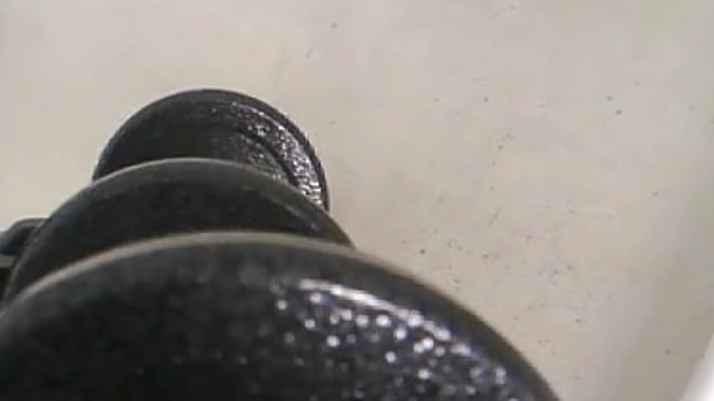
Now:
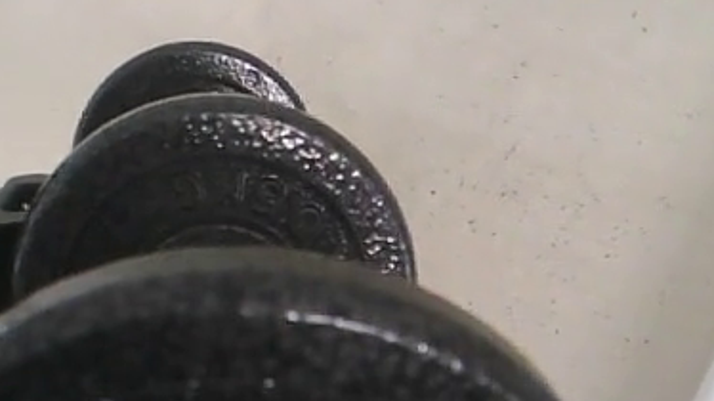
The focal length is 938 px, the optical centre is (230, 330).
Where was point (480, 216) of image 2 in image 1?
[464, 276]
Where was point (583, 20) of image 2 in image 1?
[564, 99]
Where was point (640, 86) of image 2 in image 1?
[613, 165]
